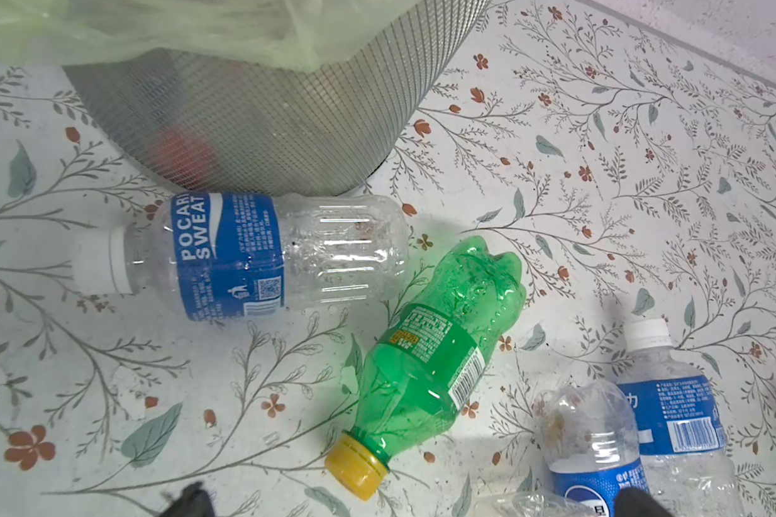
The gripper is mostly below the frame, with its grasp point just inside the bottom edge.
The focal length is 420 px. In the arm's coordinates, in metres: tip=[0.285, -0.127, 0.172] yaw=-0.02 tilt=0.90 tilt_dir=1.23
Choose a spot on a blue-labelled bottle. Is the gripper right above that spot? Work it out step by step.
Blue-labelled bottle: pixel (234, 255)
Spot straight below the gripper: (315, 472)
Gap right in the image ≈ -0.055 m
Gap up in the image ≈ 0.091 m
Image right, in the arm's axes = (cos(yaw), sin(yaw)) = (cos(-0.02), sin(-0.02)) = (1.000, -0.020)
Image up, in the arm's axes = (-sin(yaw), cos(yaw)) = (0.020, 1.000)
Move = gap right × image right + gap up × image up = -0.055 × (1.000, -0.020) + 0.091 × (0.020, 1.000) = (-0.053, 0.092) m
Goal = tip + move = (0.285, -0.127) + (-0.053, 0.092) = (0.232, -0.035) m
Distance to move = √((-0.053)² + 0.092²) = 0.106 m
Lined up (within 0.02 m)? 0.106 ≥ 0.02, so no
